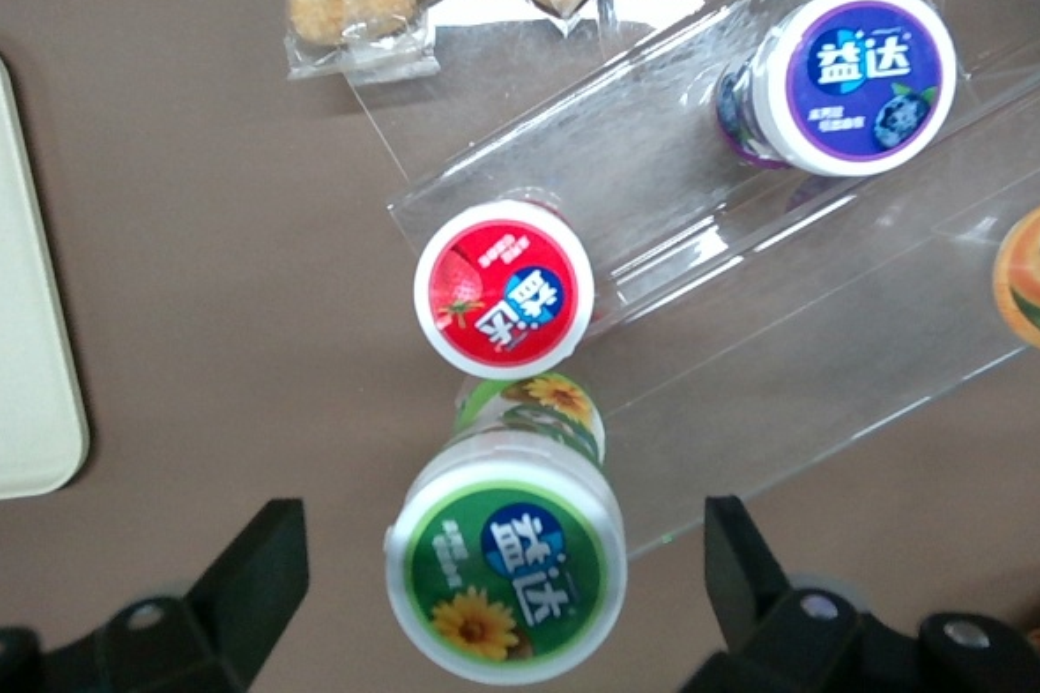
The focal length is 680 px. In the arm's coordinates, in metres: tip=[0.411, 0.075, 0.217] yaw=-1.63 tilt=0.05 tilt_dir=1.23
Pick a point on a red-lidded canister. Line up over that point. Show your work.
Red-lidded canister: at (505, 288)
Going straight down, the gripper lands at: (511, 504)
Offset right in the image ≈ -0.007 m
Offset up in the image ≈ 0.043 m
Image right, in the arm's axes = (cos(yaw), sin(yaw)) = (cos(-1.63), sin(-1.63)) = (-0.059, -0.998)
Image up, in the arm's axes = (-sin(yaw), cos(yaw)) = (0.998, -0.059)
Move = offset right × image right + offset up × image up = -0.007 × (-0.059, -0.998) + 0.043 × (0.998, -0.059) = (0.043, 0.004) m
Target = tip + move = (0.411, 0.075) + (0.043, 0.004) = (0.454, 0.079) m
Length of the move = √(0.043² + 0.004²) = 0.043 m
Lined up before the move (within 0.02 m)? 0.043 ≥ 0.02, so no
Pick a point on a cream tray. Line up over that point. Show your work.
Cream tray: at (16, 305)
Going straight down, the gripper lands at: (511, 504)
Offset right in the image ≈ -0.307 m
Offset up in the image ≈ 0.015 m
Image right, in the arm's axes = (cos(yaw), sin(yaw)) = (cos(-1.63), sin(-1.63)) = (-0.059, -0.998)
Image up, in the arm's axes = (-sin(yaw), cos(yaw)) = (0.998, -0.059)
Move = offset right × image right + offset up × image up = -0.307 × (-0.059, -0.998) + 0.015 × (0.998, -0.059) = (0.033, 0.306) m
Target = tip + move = (0.411, 0.075) + (0.033, 0.306) = (0.444, 0.381) m
Length of the move = √(0.033² + 0.306²) = 0.308 m
Lined up before the move (within 0.02 m)? 0.308 ≥ 0.02, so no
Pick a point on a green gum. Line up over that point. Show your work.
Green gum: at (508, 559)
Going straight down, the gripper lands at: (511, 504)
Offset right in the image ≈ 0.001 m
Offset up in the image ≈ -0.009 m
Image right, in the arm's axes = (cos(yaw), sin(yaw)) = (cos(-1.63), sin(-1.63)) = (-0.059, -0.998)
Image up, in the arm's axes = (-sin(yaw), cos(yaw)) = (0.998, -0.059)
Move = offset right × image right + offset up × image up = 0.001 × (-0.059, -0.998) + (-0.009) × (0.998, -0.059) = (-0.009, 0.000) m
Target = tip + move = (0.411, 0.075) + (-0.009, 0.000) = (0.402, 0.075) m
Length of the move = √((-0.009)² + 0.000²) = 0.009 m
Lined up before the move (within 0.02 m)? 0.009 < 0.02, so yes
